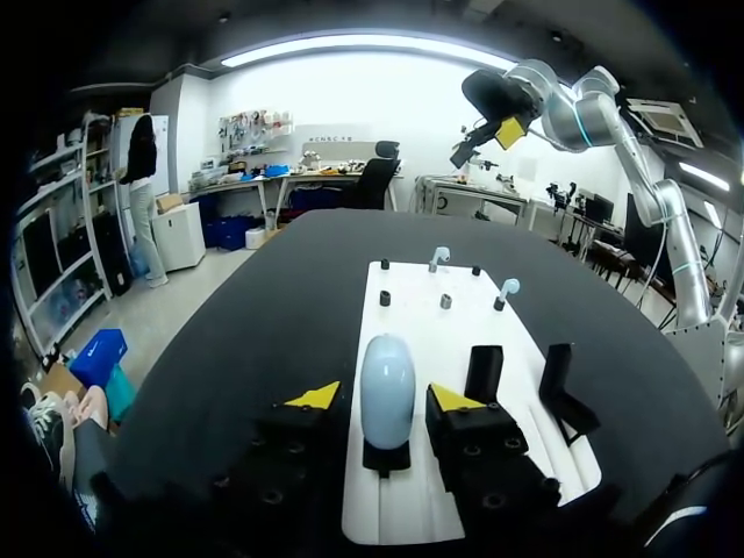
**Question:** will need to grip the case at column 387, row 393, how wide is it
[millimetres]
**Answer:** 22 millimetres

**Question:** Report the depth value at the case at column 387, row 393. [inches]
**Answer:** 3.6 inches

